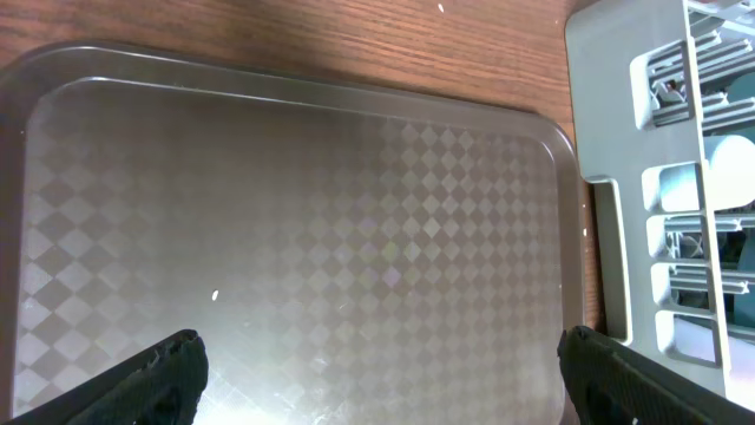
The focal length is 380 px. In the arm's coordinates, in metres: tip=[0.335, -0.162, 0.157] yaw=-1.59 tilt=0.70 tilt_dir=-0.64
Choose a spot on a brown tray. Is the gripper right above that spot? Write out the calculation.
Brown tray: pixel (355, 208)
Where the gripper would land: (264, 287)
Error right in the picture ≈ 0.061 m
Error up in the picture ≈ 0.053 m
Picture right, in the arm's axes = (cos(yaw), sin(yaw)) = (cos(-1.59), sin(-1.59)) = (-0.019, -1.000)
Picture up, in the arm's axes = (-sin(yaw), cos(yaw)) = (1.000, -0.019)
Move = error right * picture right + error up * picture up = 0.061 * (-0.019, -1.000) + 0.053 * (1.000, -0.019) = (0.052, -0.062) m
Goal = tip + move = (0.335, -0.162) + (0.052, -0.062) = (0.387, -0.224) m
Length of the move = sqrt(0.052^2 + (-0.062)^2) = 0.081 m
Lined up (within 0.02 m)? 0.081 >= 0.02, so no
